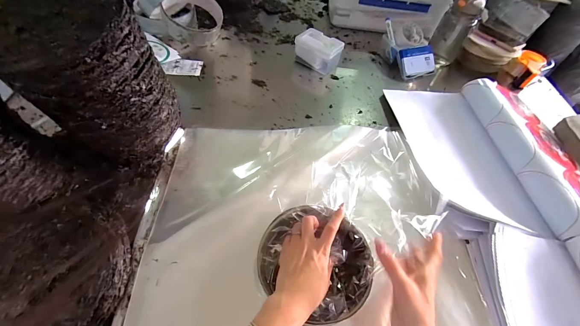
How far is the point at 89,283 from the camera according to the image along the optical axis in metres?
0.370

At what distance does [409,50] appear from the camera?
2.765 ft

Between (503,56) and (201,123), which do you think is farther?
(503,56)

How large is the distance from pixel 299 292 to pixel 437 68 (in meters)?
0.880

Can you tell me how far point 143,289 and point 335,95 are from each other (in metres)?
0.629

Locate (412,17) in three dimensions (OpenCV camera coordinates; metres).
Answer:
(0.430, -0.509, 0.948)

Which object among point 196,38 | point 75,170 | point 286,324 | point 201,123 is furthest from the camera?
point 196,38

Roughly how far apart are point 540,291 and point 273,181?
512 mm

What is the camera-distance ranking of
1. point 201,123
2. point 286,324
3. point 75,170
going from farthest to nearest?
1. point 201,123
2. point 75,170
3. point 286,324

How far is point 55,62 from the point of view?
0.340 meters

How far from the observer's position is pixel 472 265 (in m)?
0.497

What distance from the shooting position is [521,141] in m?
0.644

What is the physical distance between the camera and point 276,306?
35.0 cm

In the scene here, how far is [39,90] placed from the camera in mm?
363

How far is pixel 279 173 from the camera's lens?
21.88 inches

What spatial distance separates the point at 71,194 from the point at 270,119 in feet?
1.423

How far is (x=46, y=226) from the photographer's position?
0.427 m

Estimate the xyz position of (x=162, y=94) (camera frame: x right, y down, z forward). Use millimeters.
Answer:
(-239, -129, 508)

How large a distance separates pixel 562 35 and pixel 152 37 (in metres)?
1.653

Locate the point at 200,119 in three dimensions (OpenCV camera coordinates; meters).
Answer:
(-0.221, -0.108, 0.666)

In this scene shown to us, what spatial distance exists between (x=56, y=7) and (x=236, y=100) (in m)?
0.383

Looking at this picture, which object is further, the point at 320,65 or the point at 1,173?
the point at 320,65

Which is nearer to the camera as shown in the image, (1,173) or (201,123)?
(1,173)
